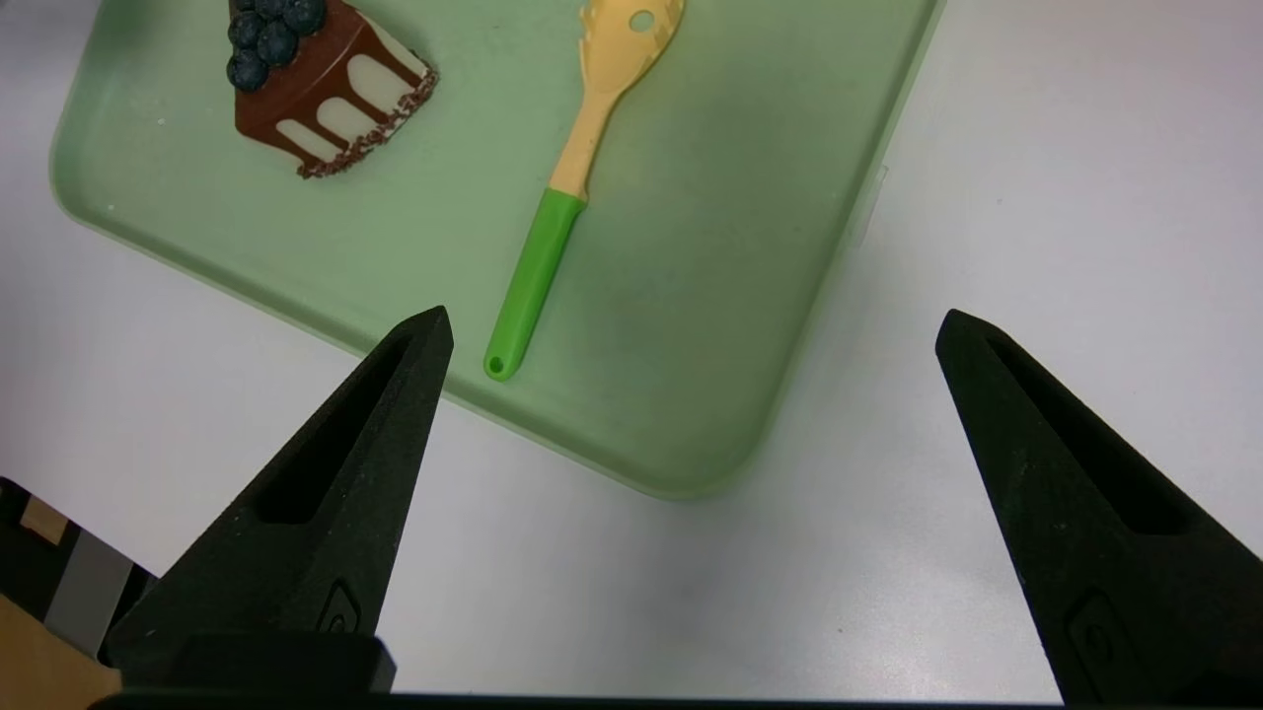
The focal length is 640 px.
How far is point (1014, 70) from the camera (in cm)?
21.9
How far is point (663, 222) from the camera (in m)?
0.247
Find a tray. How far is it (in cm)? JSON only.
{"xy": [738, 164], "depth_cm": 24.0}
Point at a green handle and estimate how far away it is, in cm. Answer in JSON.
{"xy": [563, 205], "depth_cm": 24.4}
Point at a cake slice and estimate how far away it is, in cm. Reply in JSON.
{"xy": [331, 82], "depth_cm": 24.4}
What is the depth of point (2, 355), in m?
0.339
